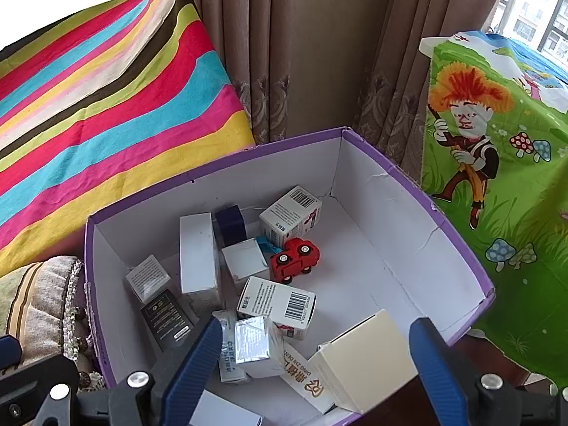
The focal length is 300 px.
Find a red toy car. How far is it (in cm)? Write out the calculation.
Position in the image: (294, 258)
Endpoints: (270, 269), (317, 247)
Span in pixels = √((317 - 270)² + (269 - 247)²) = 52 px
Real span ≈ 5.5 cm
Depth = focal length × real span / span in pixels = 300 × 5.5 / 52 = 31.7 cm
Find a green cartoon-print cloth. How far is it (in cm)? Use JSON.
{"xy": [557, 206], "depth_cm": 31.7}
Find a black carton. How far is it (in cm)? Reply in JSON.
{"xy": [166, 319], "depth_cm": 24.4}
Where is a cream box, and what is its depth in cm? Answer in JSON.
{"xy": [366, 359], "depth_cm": 17.2}
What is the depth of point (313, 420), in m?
0.246
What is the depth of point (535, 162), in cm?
32.3
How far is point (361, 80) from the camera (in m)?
0.882
